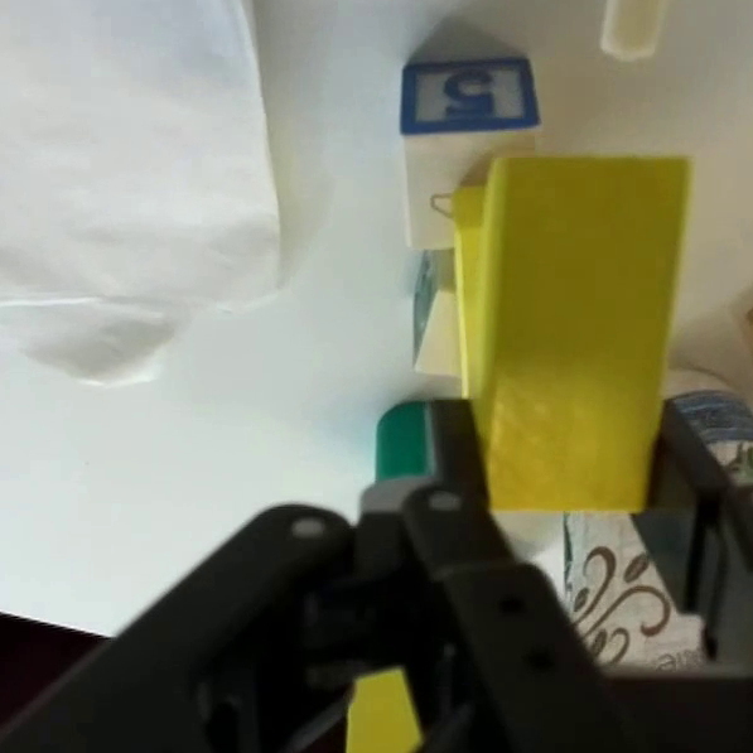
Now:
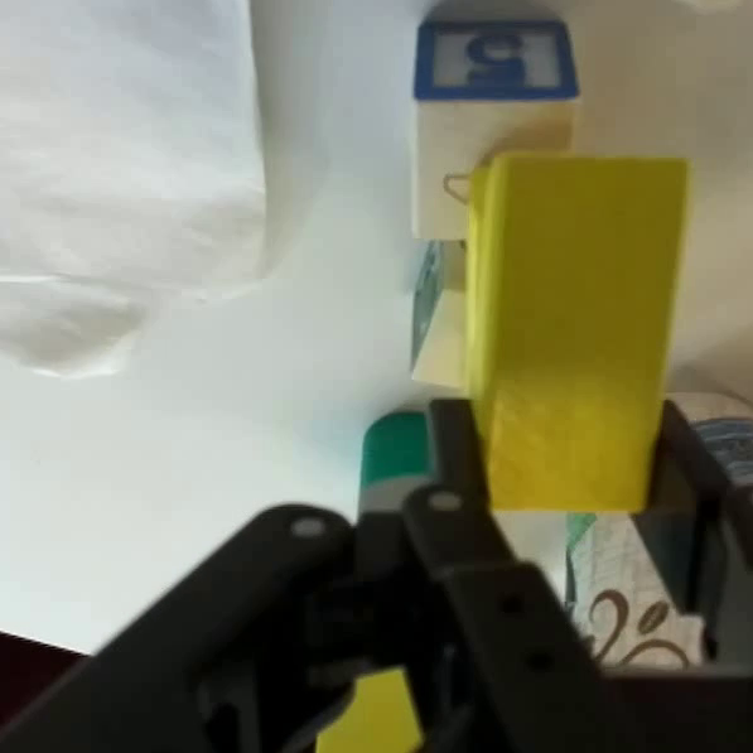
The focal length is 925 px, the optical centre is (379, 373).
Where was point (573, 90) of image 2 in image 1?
[535, 119]
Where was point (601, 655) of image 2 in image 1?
[592, 604]
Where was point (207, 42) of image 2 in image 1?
[223, 92]
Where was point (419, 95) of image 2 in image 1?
[405, 130]
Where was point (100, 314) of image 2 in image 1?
[137, 329]
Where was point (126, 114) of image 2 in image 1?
[156, 155]
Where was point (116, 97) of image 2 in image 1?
[147, 142]
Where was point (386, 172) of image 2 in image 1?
[382, 192]
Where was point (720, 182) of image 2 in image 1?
hidden
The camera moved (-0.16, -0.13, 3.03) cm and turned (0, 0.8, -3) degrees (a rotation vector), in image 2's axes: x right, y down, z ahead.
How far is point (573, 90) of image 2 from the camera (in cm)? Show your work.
Same point in image 1: (535, 119)
Lens distortion: small
With the camera's turn undone = (535, 119) rotated by (0, -0.8, 3) degrees = (535, 128)
Parallax in x = 535 - 573 = -38 px
Pixels from centre = 535 - 379 = 156 px
Depth = (focal length × move right - pixels from centre × move ahead) / parallax = (925 × (-0.16) - 156 × 3.03) / (-38) = (-148 - 472.68) / (-38) = -620.68 / (-38) = 16.3 cm
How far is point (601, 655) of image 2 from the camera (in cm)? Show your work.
Same point in image 1: (592, 604)
Lens distortion: small
With the camera's turn undone = (592, 604) rotated by (0, -0.8, 3) degrees = (566, 614)
Parallax in y = 614 - 655 = -41 px
Pixels from centre = 614 - 373 = 241 px
Depth = (focal length × move down - pixels from centre × move ahead) / parallax = (925 × (-0.13) - 241 × 3.03) / (-41) = (-120.25 - 730.23) / (-41) = -850.48 / (-41) = 20.7 cm
